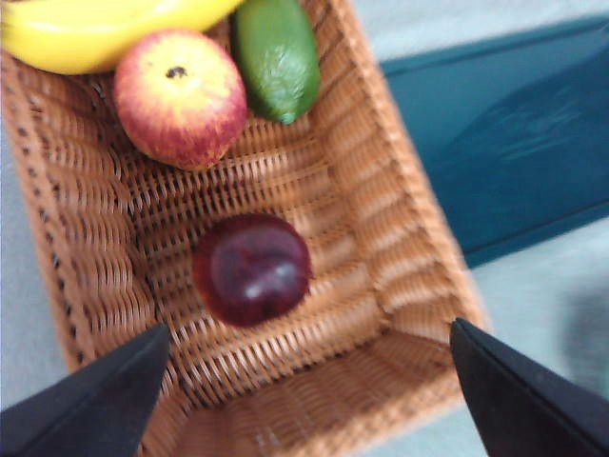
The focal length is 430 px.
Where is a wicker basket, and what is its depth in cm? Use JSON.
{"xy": [390, 286], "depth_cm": 26.4}
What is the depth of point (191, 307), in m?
0.26
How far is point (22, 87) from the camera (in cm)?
22.0
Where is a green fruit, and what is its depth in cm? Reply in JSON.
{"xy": [278, 57], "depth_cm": 24.5}
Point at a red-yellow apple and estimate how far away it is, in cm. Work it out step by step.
Pixel: (181, 96)
Edge pixels: (123, 128), (238, 70)
Size in pixels = √((238 - 123)² + (128 - 70)²) = 129 px
True size ≈ 6.7 cm
Distance = focal length · true size / size in pixels = 430 · 6.7 / 129 = 22.3 cm
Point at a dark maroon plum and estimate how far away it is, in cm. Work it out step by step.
Pixel: (251, 268)
Edge pixels: (196, 288), (307, 247)
Size in pixels = √((307 - 196)² + (288 - 247)²) = 118 px
True size ≈ 6.1 cm
Distance = focal length · true size / size in pixels = 430 · 6.1 / 118 = 22.2 cm
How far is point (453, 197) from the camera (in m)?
0.31
